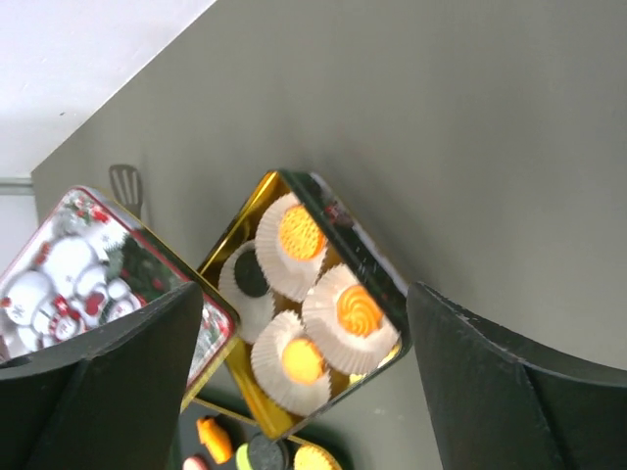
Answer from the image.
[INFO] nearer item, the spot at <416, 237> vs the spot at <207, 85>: the spot at <416, 237>
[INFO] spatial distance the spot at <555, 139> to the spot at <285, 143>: 0.218 m
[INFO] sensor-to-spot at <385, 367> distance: 0.256 m
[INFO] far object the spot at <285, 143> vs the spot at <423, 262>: the spot at <285, 143>
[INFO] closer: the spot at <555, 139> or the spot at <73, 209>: the spot at <555, 139>
